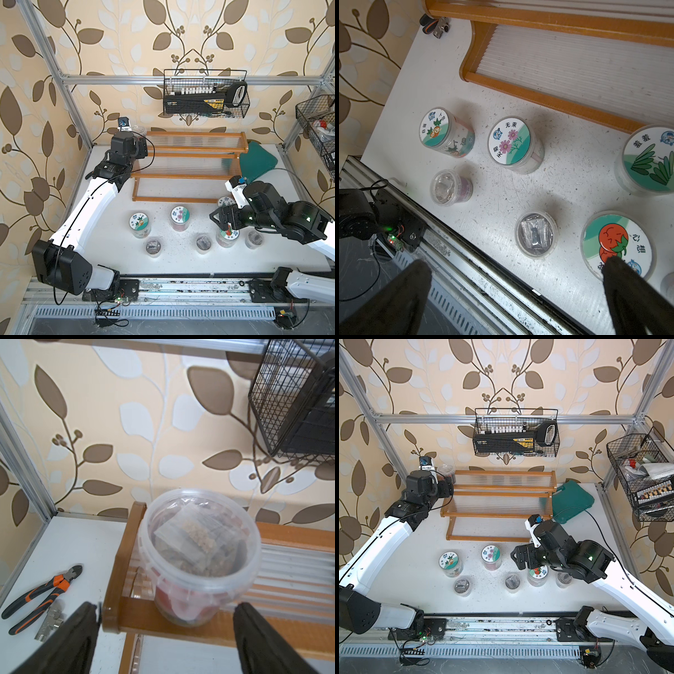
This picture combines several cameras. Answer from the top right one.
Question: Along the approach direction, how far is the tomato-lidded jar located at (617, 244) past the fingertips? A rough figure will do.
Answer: 10 centimeters

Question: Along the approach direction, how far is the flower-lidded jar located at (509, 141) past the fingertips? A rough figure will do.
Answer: 23 centimeters

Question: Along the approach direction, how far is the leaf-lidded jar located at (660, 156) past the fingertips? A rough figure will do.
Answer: 15 centimeters

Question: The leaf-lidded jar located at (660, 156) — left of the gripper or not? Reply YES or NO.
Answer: NO

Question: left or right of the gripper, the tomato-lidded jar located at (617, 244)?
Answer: right

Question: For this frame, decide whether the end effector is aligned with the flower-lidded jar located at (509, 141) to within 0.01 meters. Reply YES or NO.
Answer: NO

